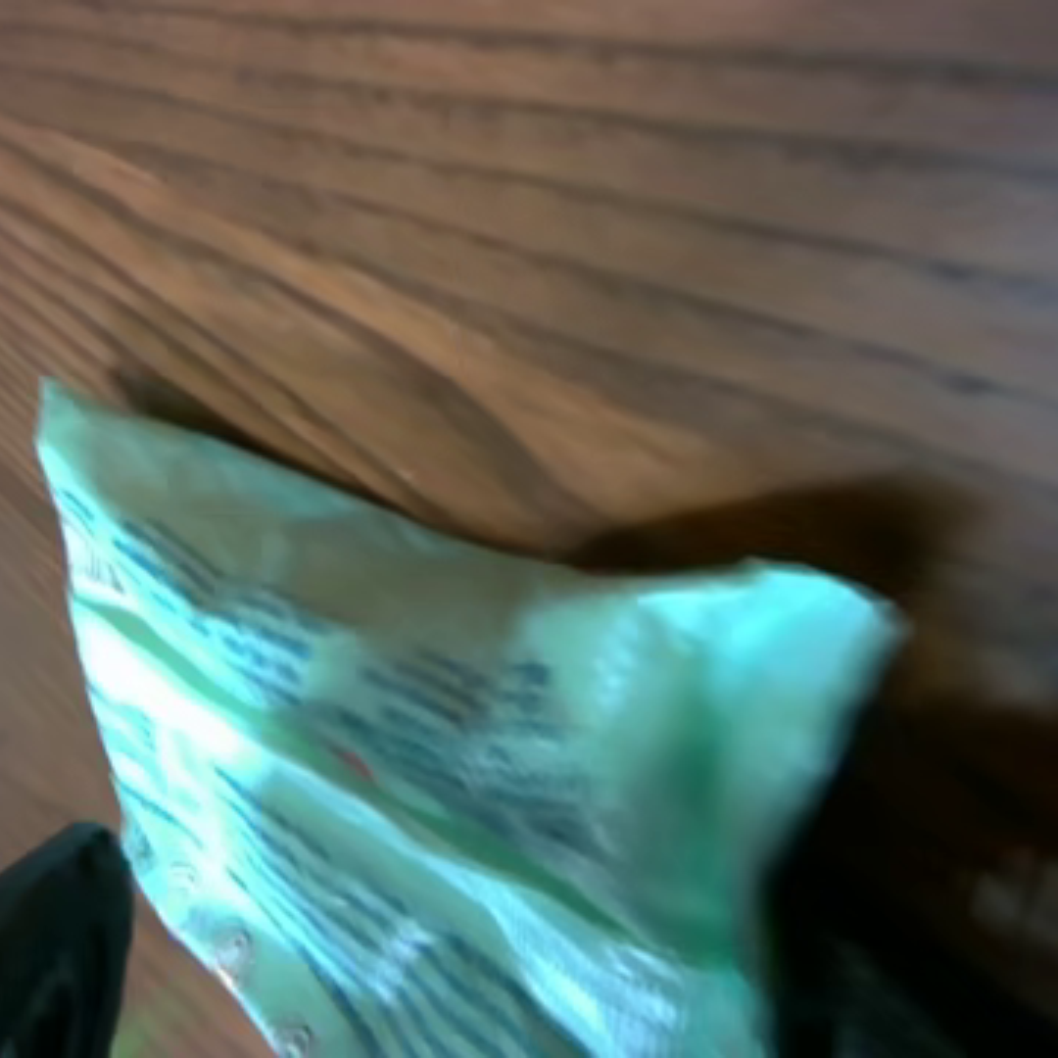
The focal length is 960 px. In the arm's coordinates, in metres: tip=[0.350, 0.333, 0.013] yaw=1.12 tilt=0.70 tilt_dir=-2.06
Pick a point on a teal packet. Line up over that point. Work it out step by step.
Teal packet: pixel (471, 753)
Spot straight below the gripper: (466, 852)
Error right in the picture ≈ -0.001 m
Error up in the picture ≈ 0.011 m
Picture right, in the arm's axes = (cos(yaw), sin(yaw)) = (cos(1.12), sin(1.12)) = (0.436, 0.900)
Picture up, in the arm's axes = (-sin(yaw), cos(yaw)) = (-0.900, 0.436)
Move = error right × picture right + error up × picture up = -0.001 × (0.436, 0.900) + 0.011 × (-0.900, 0.436) = (-0.010, 0.004) m
Target = tip + move = (0.350, 0.333) + (-0.010, 0.004) = (0.340, 0.337) m
Distance to move = √((-0.010)² + 0.004²) = 0.011 m
Already lined up (within 0.02 m)? 0.011 < 0.02, so yes
